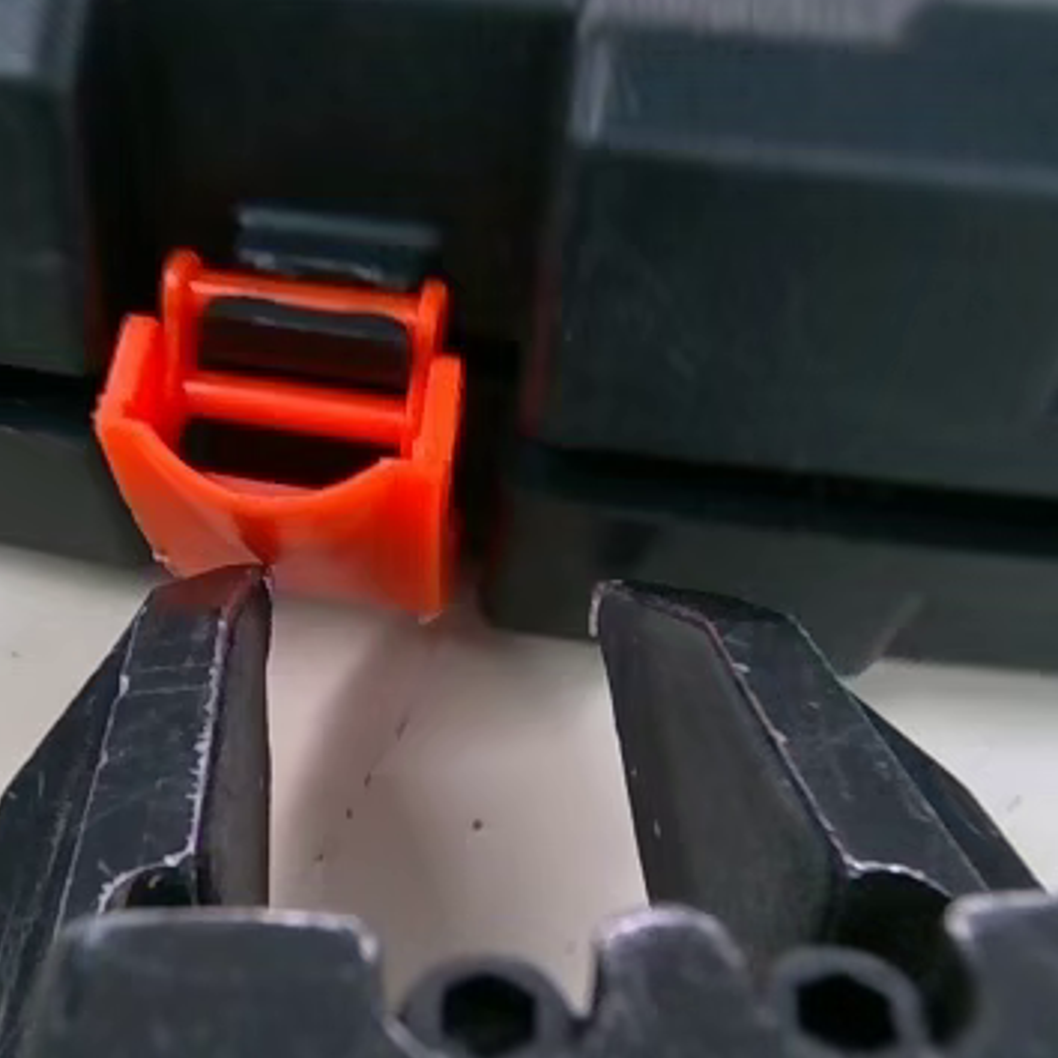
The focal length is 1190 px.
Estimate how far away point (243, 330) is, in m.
0.091
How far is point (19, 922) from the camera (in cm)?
6.3
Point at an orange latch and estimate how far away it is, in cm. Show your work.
Position in the image: (300, 473)
Edge pixels: (100, 409), (453, 451)
Apparent size = sqrt((453 - 100)^2 + (451 - 409)^2) = 355 px
Physical size: about 2.7 cm
Depth = focal length * physical size / apparent size = 1190 * 2.7 / 355 = 9.1 cm
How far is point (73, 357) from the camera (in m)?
0.094
